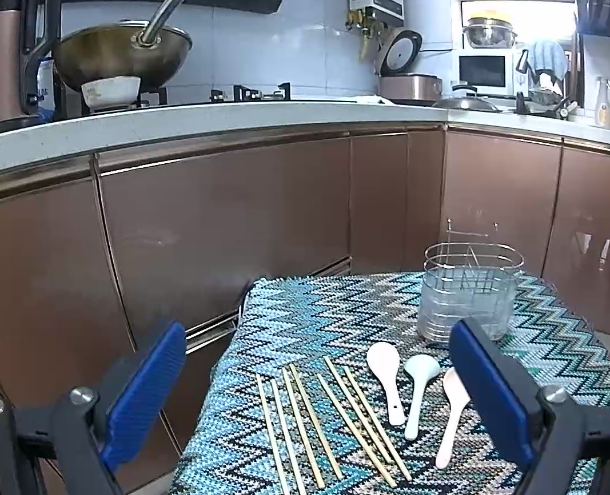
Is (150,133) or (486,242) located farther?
(486,242)

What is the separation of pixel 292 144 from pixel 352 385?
454mm

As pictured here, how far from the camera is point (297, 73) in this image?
4.351 ft

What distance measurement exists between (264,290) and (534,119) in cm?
102.0

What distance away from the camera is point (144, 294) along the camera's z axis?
517mm

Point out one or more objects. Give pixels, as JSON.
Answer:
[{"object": "wire utensil holder", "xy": [469, 296]}]

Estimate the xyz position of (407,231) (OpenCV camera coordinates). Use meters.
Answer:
(0.339, -0.051, 1.125)

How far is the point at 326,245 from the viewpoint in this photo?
2.700ft

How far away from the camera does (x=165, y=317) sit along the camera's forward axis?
0.554 m

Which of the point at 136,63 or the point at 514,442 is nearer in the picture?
the point at 514,442

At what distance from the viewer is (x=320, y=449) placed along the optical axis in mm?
333

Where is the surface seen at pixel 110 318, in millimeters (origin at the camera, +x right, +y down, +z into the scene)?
(-299, 113, 476)

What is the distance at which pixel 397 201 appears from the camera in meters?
1.022

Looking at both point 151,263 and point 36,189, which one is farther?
point 151,263

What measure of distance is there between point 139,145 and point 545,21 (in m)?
1.888

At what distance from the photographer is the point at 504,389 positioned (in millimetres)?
78

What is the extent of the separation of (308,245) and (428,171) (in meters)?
0.608

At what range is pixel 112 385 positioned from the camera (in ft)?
0.268
